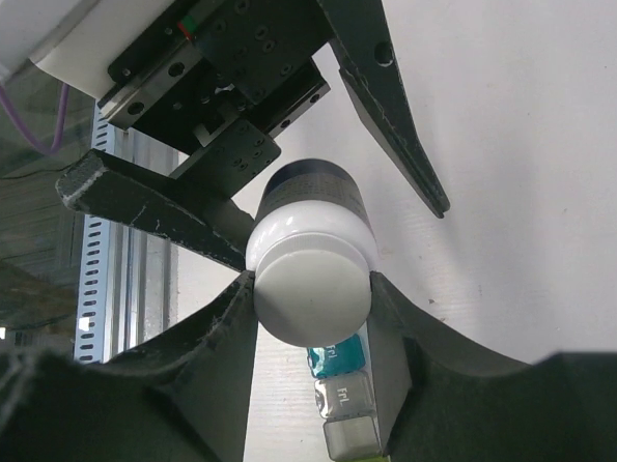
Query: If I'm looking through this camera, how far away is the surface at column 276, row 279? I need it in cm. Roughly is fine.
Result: 13 cm, roughly.
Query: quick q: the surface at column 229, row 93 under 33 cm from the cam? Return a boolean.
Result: True
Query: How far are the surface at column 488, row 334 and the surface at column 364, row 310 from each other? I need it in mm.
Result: I get 196 mm.
